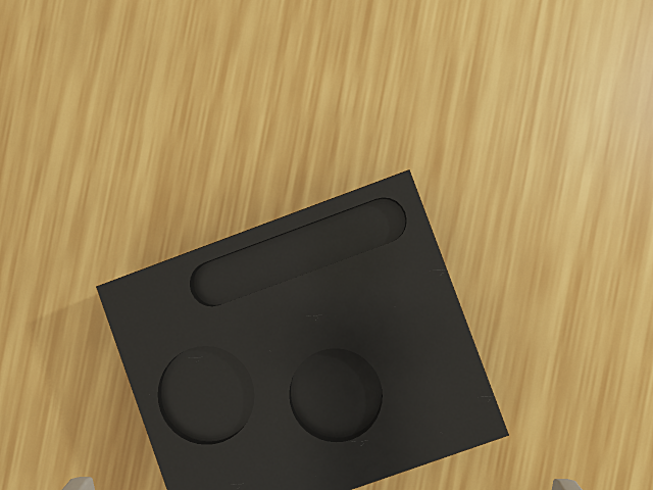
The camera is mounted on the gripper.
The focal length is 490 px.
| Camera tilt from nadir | 3° |
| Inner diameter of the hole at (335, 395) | 4cm |
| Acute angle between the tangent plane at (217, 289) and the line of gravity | 90° |
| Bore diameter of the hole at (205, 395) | 5cm |
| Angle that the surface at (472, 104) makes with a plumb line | 90° |
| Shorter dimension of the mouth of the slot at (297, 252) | 2cm |
